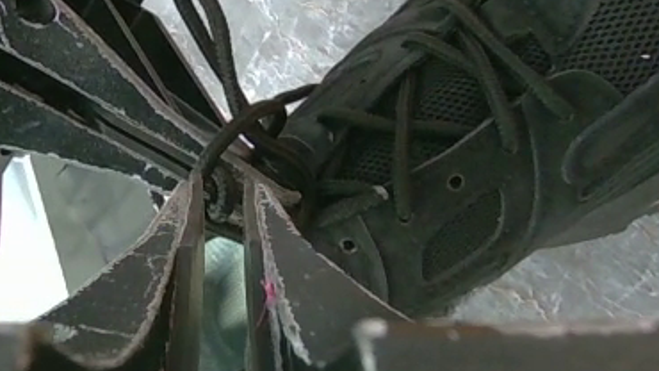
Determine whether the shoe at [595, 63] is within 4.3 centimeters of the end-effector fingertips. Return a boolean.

false

